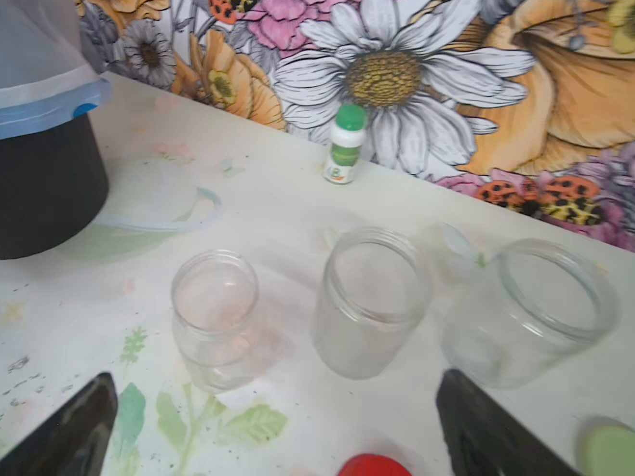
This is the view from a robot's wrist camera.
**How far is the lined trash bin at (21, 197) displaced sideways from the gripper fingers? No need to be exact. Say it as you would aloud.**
left twenty-five centimetres

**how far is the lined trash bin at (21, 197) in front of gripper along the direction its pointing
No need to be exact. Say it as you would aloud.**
twenty-two centimetres

